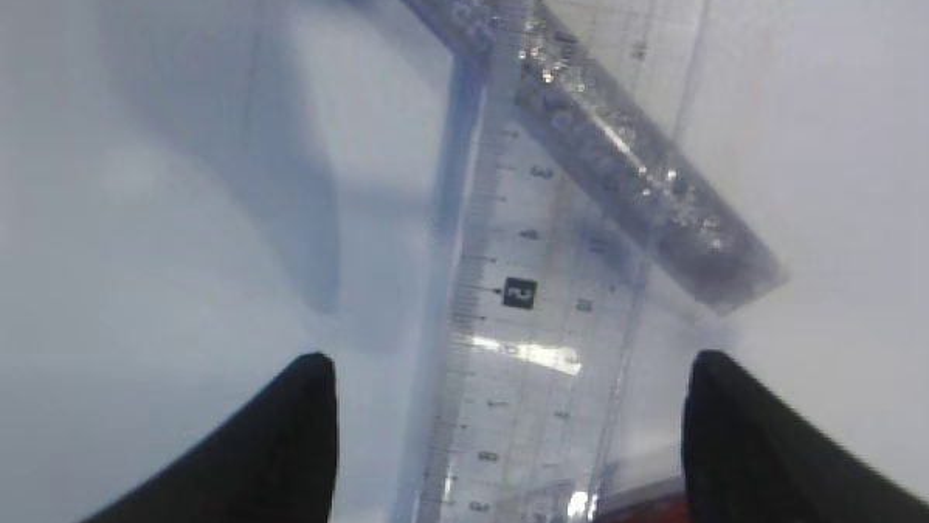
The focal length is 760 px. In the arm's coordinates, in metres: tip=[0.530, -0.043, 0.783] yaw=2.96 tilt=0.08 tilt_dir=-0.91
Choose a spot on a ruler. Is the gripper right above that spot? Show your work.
Ruler: at (549, 275)
Spot straight below the gripper: (516, 364)
Error right in the picture ≈ 0.005 m
Error up in the picture ≈ 0.016 m
Picture right, in the arm's axes = (cos(yaw), sin(yaw)) = (cos(2.96), sin(2.96)) = (-0.984, 0.181)
Picture up, in the arm's axes = (-sin(yaw), cos(yaw)) = (-0.181, -0.984)
Move = error right · picture right + error up · picture up = 0.005 · (-0.984, 0.181) + 0.016 · (-0.181, -0.984) = (-0.008, -0.015) m
Goal = tip + move = (0.530, -0.043) + (-0.008, -0.015) = (0.522, -0.058) m
Distance to move = √((-0.008)² + (-0.015)²) = 0.017 m
Lined up (within 0.02 m)? 0.017 < 0.02, so yes
